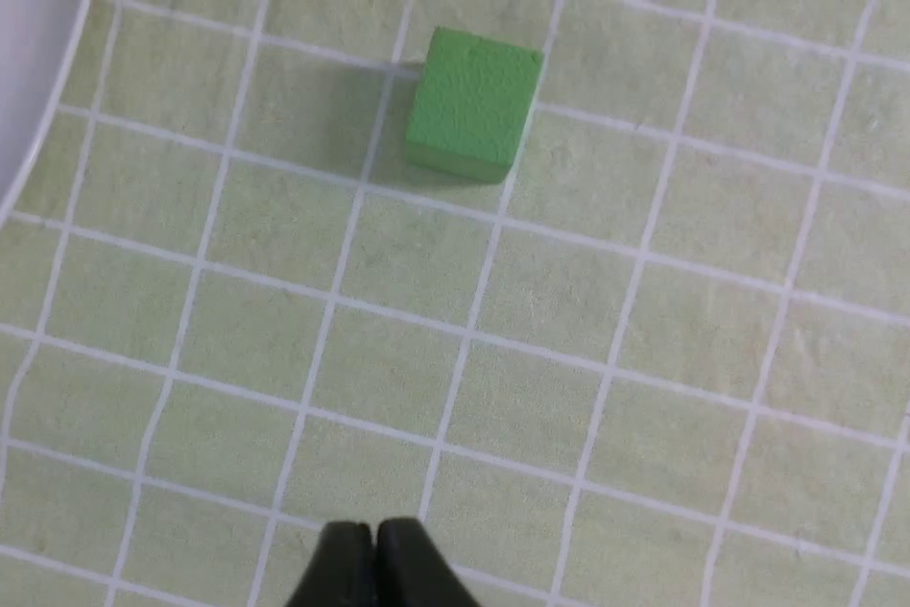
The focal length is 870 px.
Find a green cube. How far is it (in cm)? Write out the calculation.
Position in the image: (482, 73)
Edges: (454, 174), (489, 39)
Span in the image = √((489 - 454)² + (174 - 39)²) = 139 px
True span ≈ 4.3 cm
Depth = focal length × true span / span in the image = 870 × 4.3 / 139 = 26.9 cm
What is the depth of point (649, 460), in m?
0.298
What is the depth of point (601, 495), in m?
0.299
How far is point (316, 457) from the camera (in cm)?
30.7
